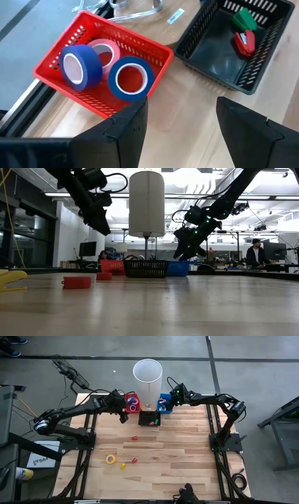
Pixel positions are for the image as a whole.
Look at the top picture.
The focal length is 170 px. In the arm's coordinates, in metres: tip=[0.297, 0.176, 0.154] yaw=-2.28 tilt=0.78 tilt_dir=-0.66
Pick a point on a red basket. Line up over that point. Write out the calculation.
Red basket: at (58, 52)
Spot straight below the gripper: (180, 134)
Gap right in the picture: about -0.168 m
Gap up in the picture: about 0.102 m
Picture right, in the arm's axes = (cos(yaw), sin(yaw)) = (cos(-2.28), sin(-2.28)) = (-0.651, -0.759)
Picture up, in the arm's axes = (-sin(yaw), cos(yaw)) = (0.759, -0.651)
Move = gap right * picture right + gap up * picture up = -0.168 * (-0.651, -0.759) + 0.102 * (0.759, -0.651) = (0.187, 0.061) m
Goal = tip + move = (0.297, 0.176) + (0.187, 0.061) = (0.484, 0.237) m
Distance to move = sqrt(0.187^2 + 0.061^2) = 0.197 m
Lined up already (within 0.02 m)? 0.197 >= 0.02, so no
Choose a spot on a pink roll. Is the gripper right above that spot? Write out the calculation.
Pink roll: at (102, 50)
Spot straight below the gripper: (180, 134)
Gap right in the picture: about -0.120 m
Gap up in the picture: about 0.124 m
Picture right, in the arm's axes = (cos(yaw), sin(yaw)) = (cos(-2.28), sin(-2.28)) = (-0.651, -0.759)
Picture up, in the arm's axes = (-sin(yaw), cos(yaw)) = (0.759, -0.651)
Move = gap right * picture right + gap up * picture up = -0.120 * (-0.651, -0.759) + 0.124 * (0.759, -0.651) = (0.172, 0.010) m
Goal = tip + move = (0.297, 0.176) + (0.172, 0.010) = (0.469, 0.186) m
Distance to move = sqrt(0.172^2 + 0.010^2) = 0.172 m
Lined up (within 0.02 m)? 0.172 >= 0.02, so no
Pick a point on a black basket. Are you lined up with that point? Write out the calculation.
Black basket: at (272, 12)
Spot straight below the gripper: (180, 134)
Gap right in the picture: about 0.146 m
Gap up in the picture: about 0.171 m
Picture right, in the arm's axes = (cos(yaw), sin(yaw)) = (cos(-2.28), sin(-2.28)) = (-0.651, -0.759)
Picture up, in the arm's axes = (-sin(yaw), cos(yaw)) = (0.759, -0.651)
Move = gap right * picture right + gap up * picture up = 0.146 * (-0.651, -0.759) + 0.171 * (0.759, -0.651) = (0.035, -0.222) m
Goal = tip + move = (0.297, 0.176) + (0.035, -0.222) = (0.332, -0.046) m
Distance to move = sqrt(0.035^2 + (-0.222)^2) = 0.225 m
Lined up (within 0.02 m)? 0.225 >= 0.02, so no
